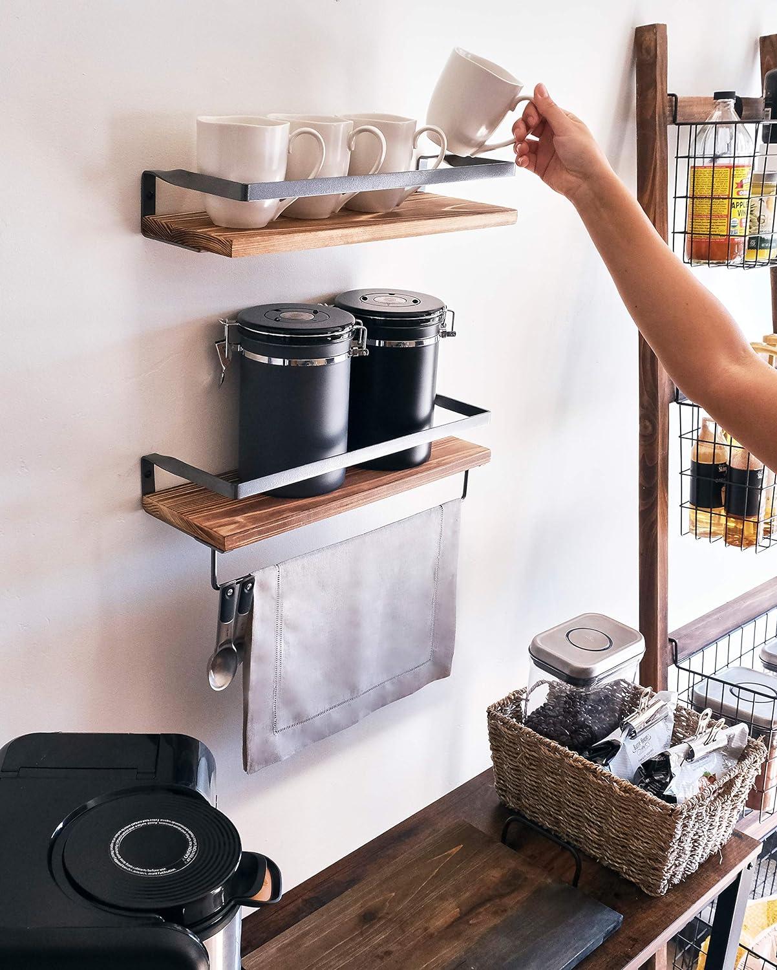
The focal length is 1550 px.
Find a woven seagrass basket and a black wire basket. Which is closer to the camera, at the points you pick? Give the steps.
Woven seagrass basket: at (614, 799), depth: about 151.4 cm
Black wire basket: at (724, 486), depth: about 187.1 cm
Comparison: 151.4 < 187.1
Closer to the camera: woven seagrass basket
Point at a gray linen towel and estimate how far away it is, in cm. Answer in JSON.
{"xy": [348, 632], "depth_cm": 153.3}
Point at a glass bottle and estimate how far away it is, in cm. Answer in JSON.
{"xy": [719, 186], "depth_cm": 173.0}
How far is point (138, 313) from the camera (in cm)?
133.1
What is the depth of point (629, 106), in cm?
172.3
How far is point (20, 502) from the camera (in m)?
1.297
